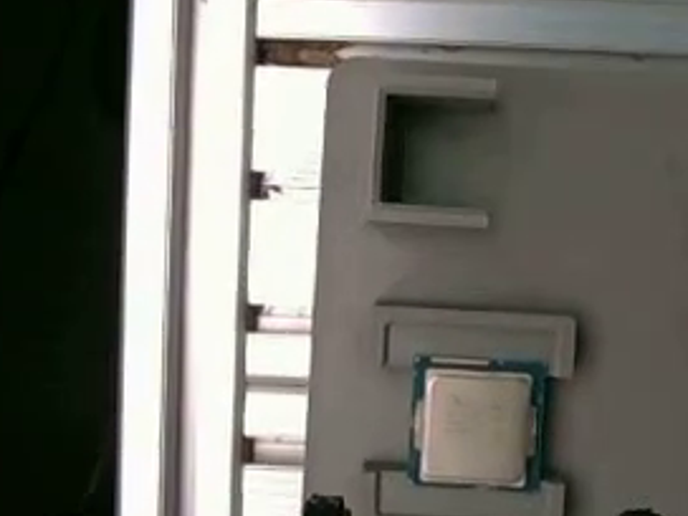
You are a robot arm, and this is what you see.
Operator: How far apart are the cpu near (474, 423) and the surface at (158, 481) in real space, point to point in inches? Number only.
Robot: 3.9
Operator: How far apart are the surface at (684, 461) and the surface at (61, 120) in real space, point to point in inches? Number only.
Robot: 38.8
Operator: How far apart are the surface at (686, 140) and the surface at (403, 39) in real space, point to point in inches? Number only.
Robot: 3.5
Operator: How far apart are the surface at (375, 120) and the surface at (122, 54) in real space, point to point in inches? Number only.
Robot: 37.3
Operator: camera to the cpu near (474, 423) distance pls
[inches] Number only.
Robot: 11.1
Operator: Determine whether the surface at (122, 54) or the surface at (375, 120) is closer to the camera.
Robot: surface at (375, 120)
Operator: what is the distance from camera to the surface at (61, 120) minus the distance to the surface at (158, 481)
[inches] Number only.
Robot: 33.3
